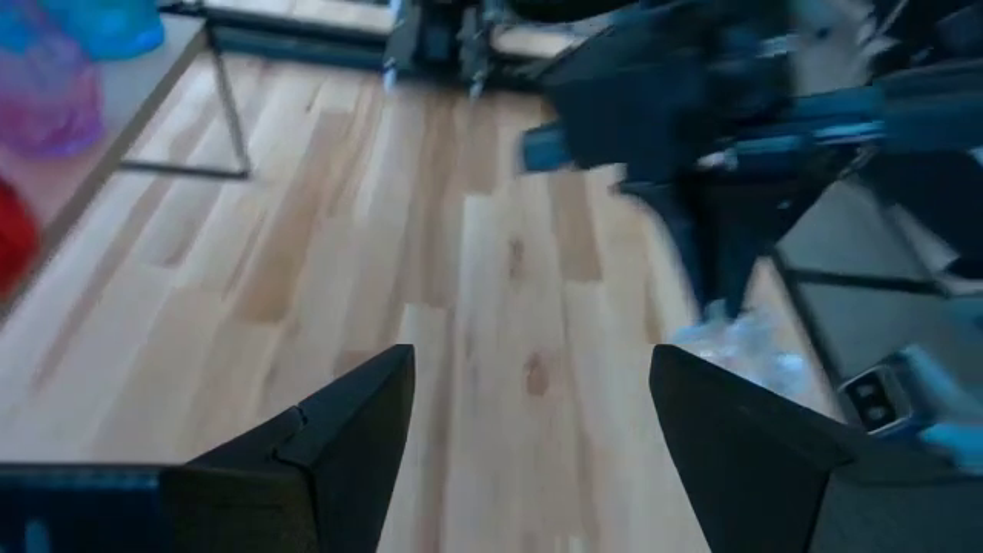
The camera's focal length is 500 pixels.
Compared with the fingertips, the pink vase sits off to the side by 8.6 in left.
The pink vase appears at a camera distance of 9.1 in.
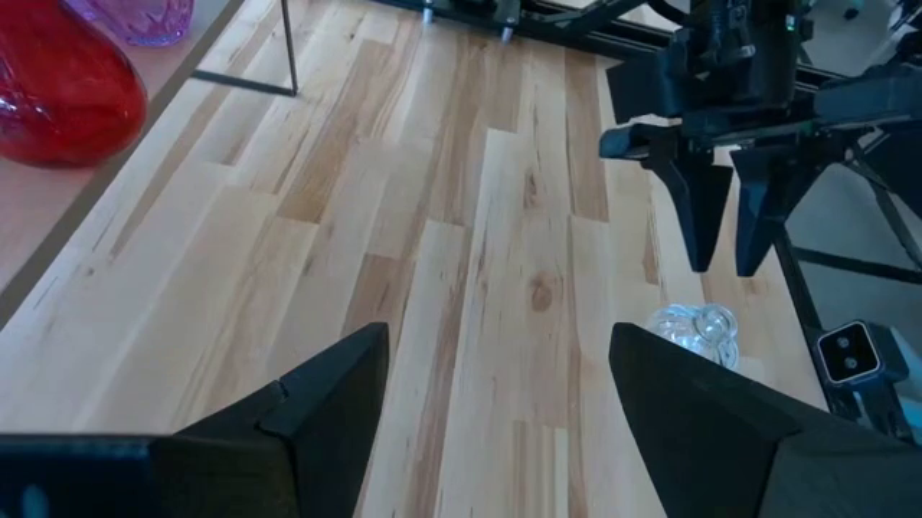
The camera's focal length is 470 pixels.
Compared with the fingertips, the red vase sits off to the side by 6.9 in left.
The red vase appears at a camera distance of 7.6 in.
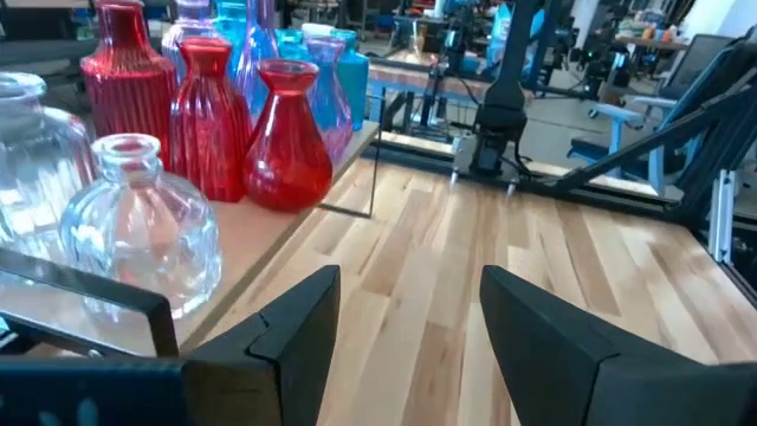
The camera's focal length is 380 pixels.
Compared with the fingertips, the red vase located at x=208, y=107 sits off to the side by 5.2 in left.
The red vase located at x=208, y=107 appears at a camera distance of 10.5 in.
